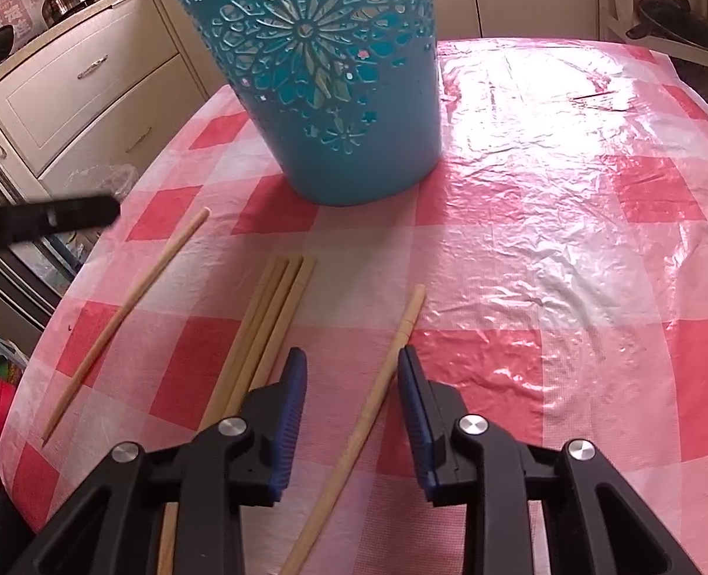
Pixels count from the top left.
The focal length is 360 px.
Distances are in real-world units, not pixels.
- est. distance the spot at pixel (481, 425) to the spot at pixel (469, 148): 6.7 inches.
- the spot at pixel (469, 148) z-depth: 7.7 inches.
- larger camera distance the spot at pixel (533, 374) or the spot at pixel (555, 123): The spot at pixel (555, 123).
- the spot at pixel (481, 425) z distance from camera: 3.1 inches.
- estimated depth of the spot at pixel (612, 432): 3.5 inches.
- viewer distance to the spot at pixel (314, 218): 7.6 inches.
